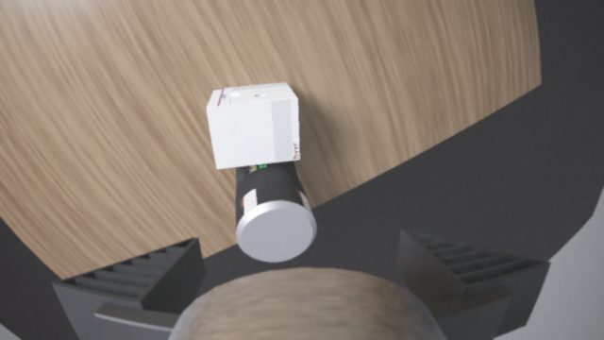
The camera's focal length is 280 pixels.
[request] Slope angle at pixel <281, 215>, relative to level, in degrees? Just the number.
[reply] 0
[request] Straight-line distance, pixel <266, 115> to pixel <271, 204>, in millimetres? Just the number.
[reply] 74
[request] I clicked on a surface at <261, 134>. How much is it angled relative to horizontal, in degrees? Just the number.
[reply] 0
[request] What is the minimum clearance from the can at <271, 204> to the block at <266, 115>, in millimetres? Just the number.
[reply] 4
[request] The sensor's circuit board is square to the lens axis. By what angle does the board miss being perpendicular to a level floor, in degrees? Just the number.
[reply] 58
